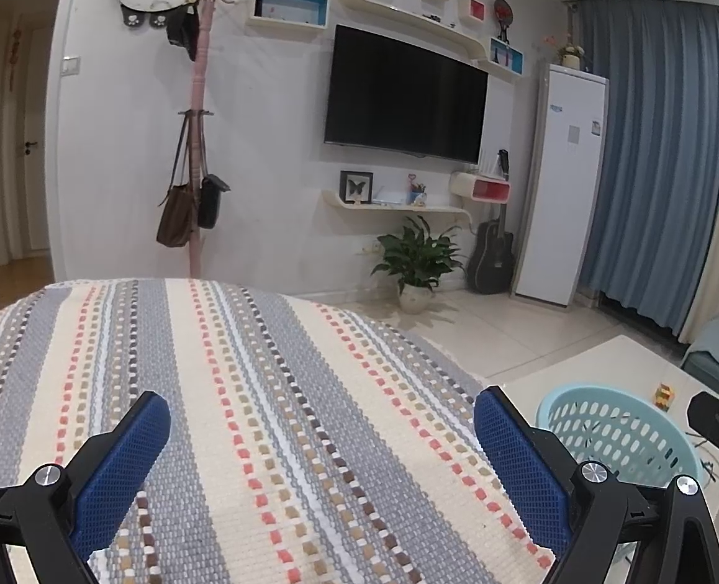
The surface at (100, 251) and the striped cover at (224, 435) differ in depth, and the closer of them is the striped cover at (224, 435).
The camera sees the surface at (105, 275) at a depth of 5.0 feet.
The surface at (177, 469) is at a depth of 0.6 feet.
